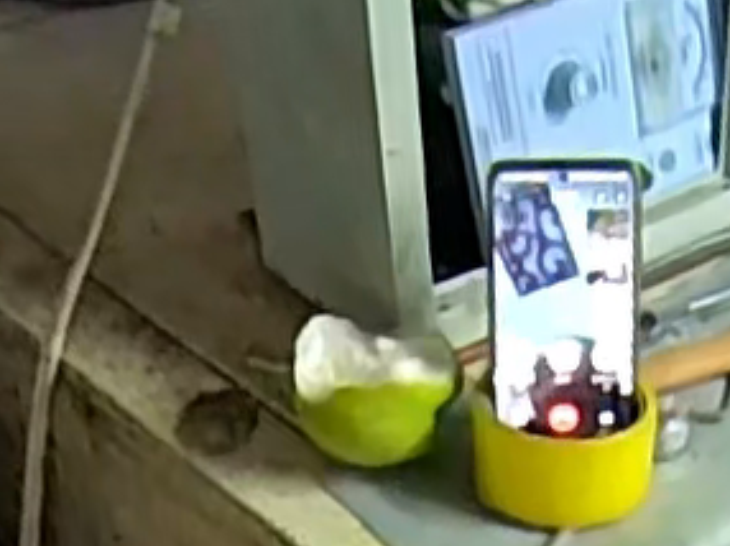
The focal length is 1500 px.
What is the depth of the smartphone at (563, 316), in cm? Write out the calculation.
Edges: (563, 160), (563, 439)
Actual size parallel to the image plane ≈ 14.2 cm
Size in the image = 439 − 160 = 279 px
Distance = focal length × actual size / size in the image = 1500 × 14.2 / 279 = 76.3 cm
